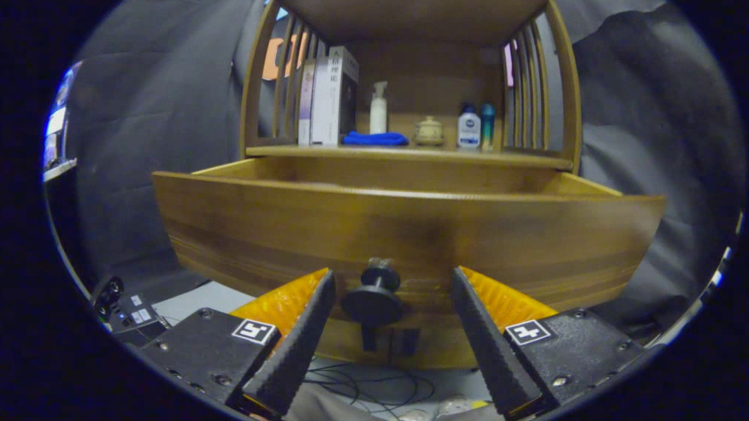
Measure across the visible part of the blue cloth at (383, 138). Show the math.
Actual size ≈ 14.2 cm
Endpoints: (344, 137), (407, 140)
Apparent size = √((407 − 344)² + (140 − 137)²) = 63 px
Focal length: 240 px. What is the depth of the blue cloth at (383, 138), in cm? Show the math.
Distance = focal length × actual size / apparent size = 240 × 14.2 / 63 = 54.1 cm
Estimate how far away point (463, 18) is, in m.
0.421
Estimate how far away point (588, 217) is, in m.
0.126
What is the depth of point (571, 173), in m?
0.295
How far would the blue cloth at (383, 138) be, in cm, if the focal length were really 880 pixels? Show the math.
Distance = focal length × actual size / apparent size = 880 × 14.2 / 63 = 198.3 cm
